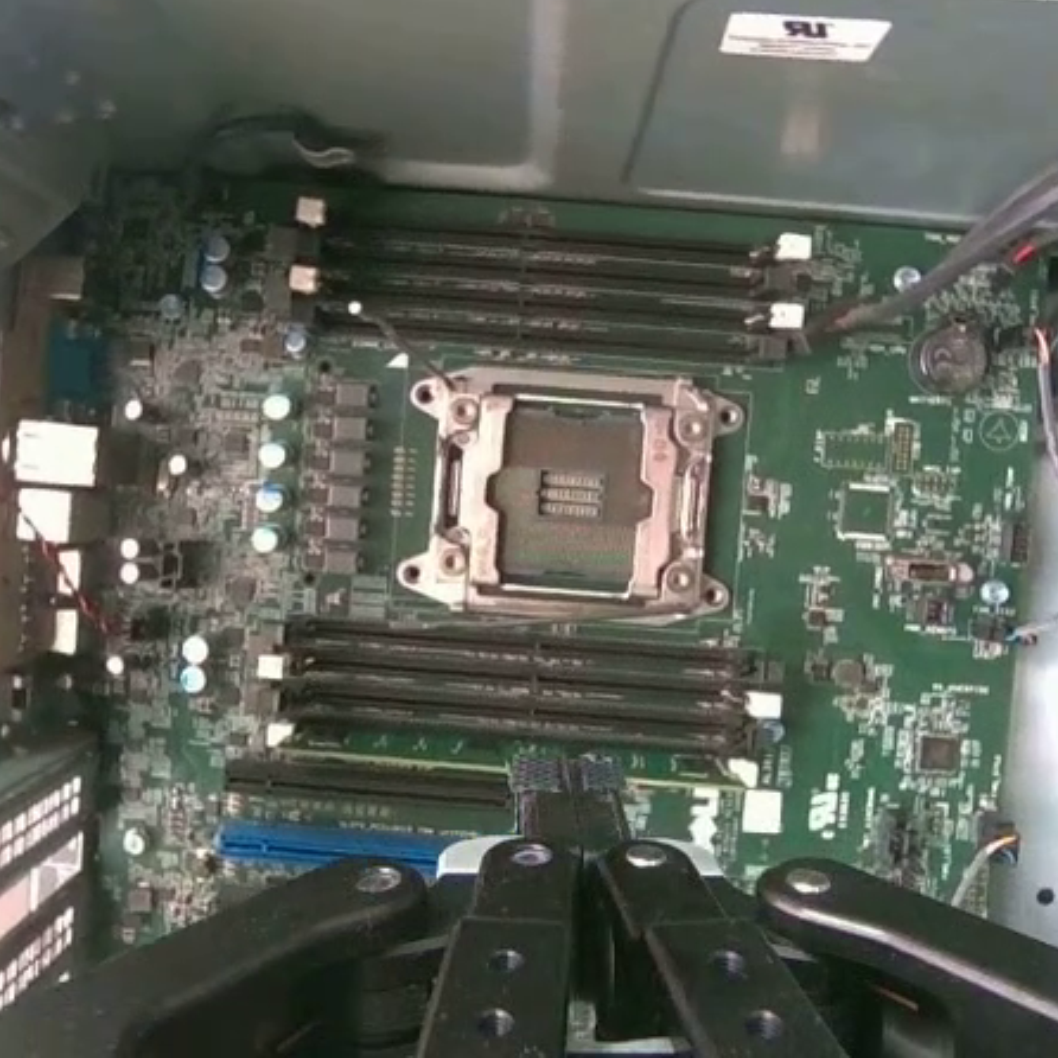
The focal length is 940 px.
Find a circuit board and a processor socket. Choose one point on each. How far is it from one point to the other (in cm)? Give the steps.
Circuit board: at (349, 359), depth ≈ 29.7 cm
Processor socket: at (570, 511), depth ≈ 29.4 cm
Difference in the image plane ≈ 8.5 cm
Depth difference = 29.7 − 29.4 = 0.3 cm
Straight-line distance = √(difference in the image plane² + depth difference²) = √(8.5² + 0.3²) = 8.5 cm
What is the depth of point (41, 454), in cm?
27.0
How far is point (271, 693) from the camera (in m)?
0.28
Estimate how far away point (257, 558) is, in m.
0.30
